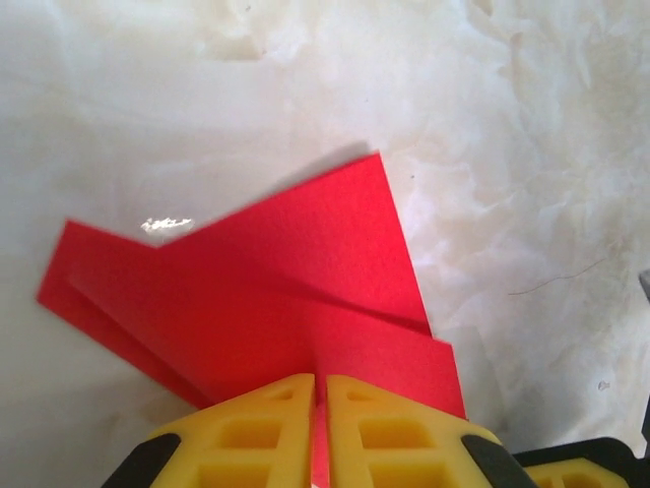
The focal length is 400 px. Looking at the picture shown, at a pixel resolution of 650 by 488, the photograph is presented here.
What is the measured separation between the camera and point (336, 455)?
6.0cm

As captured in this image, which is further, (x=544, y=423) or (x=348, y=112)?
(x=544, y=423)

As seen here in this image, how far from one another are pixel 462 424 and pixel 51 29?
0.10 metres

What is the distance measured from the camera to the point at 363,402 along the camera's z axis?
76 millimetres

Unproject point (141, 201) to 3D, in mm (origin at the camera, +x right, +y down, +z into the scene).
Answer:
(-33, -9, 75)

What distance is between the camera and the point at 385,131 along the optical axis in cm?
10.6

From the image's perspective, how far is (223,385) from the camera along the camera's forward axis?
8.6 centimetres

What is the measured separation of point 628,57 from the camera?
0.18 m

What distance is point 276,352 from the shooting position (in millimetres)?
92

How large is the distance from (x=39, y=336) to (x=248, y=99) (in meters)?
0.06

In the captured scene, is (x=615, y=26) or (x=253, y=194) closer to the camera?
(x=253, y=194)

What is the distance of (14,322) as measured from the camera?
66mm

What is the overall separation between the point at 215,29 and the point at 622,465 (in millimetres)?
152

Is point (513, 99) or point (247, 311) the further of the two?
point (513, 99)

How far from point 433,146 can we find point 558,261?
8.7 cm

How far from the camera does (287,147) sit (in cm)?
9.1

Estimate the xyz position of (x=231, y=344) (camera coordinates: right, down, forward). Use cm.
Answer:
(-1.9, 2.1, 8.6)

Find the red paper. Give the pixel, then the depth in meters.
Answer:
[275,275], 0.090 meters
